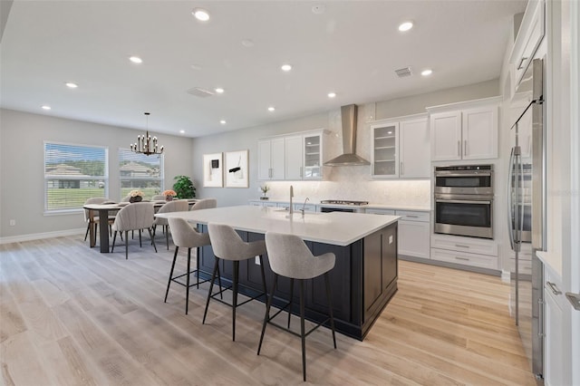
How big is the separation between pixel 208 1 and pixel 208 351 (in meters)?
2.90

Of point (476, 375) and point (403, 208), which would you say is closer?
point (476, 375)

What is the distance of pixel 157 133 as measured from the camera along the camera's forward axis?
313 inches

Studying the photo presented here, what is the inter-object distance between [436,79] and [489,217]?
218 centimetres

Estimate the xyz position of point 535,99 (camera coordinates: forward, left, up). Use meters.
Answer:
(1.59, -1.52, 0.58)

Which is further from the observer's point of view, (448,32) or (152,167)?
(152,167)

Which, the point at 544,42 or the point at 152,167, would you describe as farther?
the point at 152,167

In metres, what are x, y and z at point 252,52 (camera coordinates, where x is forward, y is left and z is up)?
(3.08, 0.45, 1.68)

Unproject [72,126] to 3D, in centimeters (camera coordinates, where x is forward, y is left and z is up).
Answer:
(634, 535, 164)

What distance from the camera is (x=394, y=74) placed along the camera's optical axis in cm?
374

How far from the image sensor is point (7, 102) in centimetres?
505

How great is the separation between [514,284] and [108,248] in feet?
19.6

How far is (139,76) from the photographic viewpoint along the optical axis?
12.3ft

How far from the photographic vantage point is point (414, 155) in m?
4.41

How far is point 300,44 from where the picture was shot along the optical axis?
2.92 meters

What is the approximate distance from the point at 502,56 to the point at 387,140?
74.7 inches

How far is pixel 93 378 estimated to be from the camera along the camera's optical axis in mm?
1725

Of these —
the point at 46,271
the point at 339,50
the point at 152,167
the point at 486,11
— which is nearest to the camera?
the point at 486,11

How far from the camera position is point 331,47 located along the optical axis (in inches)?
117

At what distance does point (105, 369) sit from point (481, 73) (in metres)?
5.41

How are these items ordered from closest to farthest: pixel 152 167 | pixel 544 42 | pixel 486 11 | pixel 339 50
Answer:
pixel 544 42
pixel 486 11
pixel 339 50
pixel 152 167

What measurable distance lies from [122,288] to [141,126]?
530cm

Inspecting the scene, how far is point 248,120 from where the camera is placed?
6.48 metres
